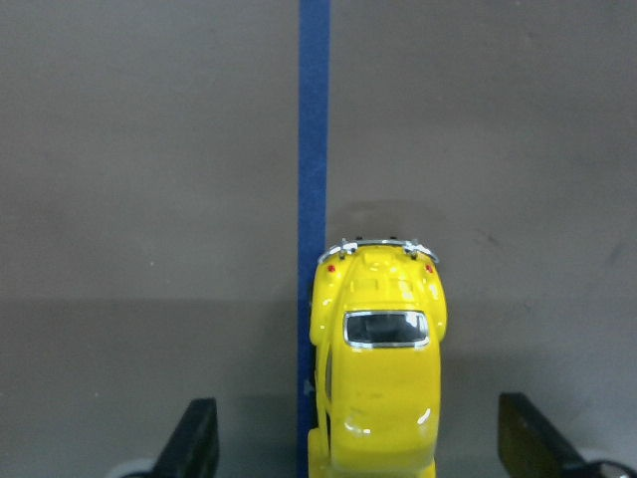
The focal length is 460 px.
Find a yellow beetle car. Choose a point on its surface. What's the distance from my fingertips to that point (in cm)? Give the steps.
Where the fingertips would meet: at (354, 405), depth ≈ 16.0 cm
Yellow beetle car: at (379, 306), depth ≈ 13.7 cm
Ahead = object depth − fingertip depth = 13.7 − 16.0 = -2.3 cm
Right of the fingertips ≈ 0.6 cm
Down from the fingertips ≈ -3.8 cm
Total distance = √(ahead² + right² + down²) = √((-2.3)² + 0.6² + (-3.8)²) = 4.5 cm
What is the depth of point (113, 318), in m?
0.169
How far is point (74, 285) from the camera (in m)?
0.166
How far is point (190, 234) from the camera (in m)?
0.163
